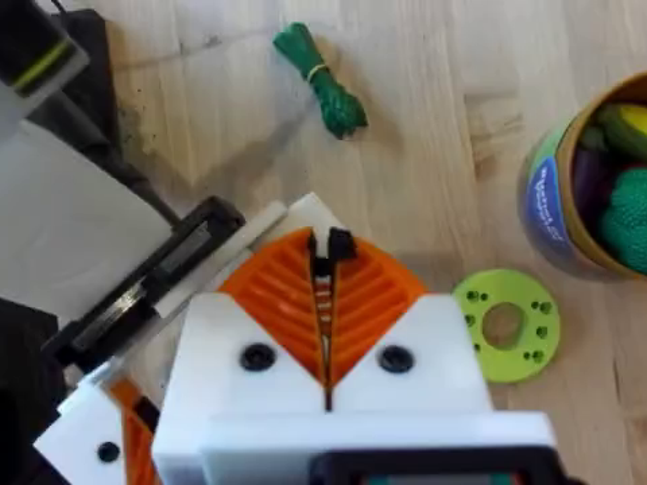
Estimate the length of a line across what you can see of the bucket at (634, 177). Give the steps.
Real size ≈ 13.3 cm
Edge pixels: (630, 78), (630, 278)
Size in pixels = 278 − 78 = 200 px
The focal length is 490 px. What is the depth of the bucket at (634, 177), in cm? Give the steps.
Depth = focal length × real size / size in pixels = 490 × 13.3 / 200 = 32.6 cm
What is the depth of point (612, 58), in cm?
42.3
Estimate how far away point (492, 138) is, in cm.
41.7
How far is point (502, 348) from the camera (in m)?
0.394
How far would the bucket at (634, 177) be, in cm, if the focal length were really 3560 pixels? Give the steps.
Depth = focal length × real size / size in pixels = 3560 × 13.3 / 200 = 236.7 cm
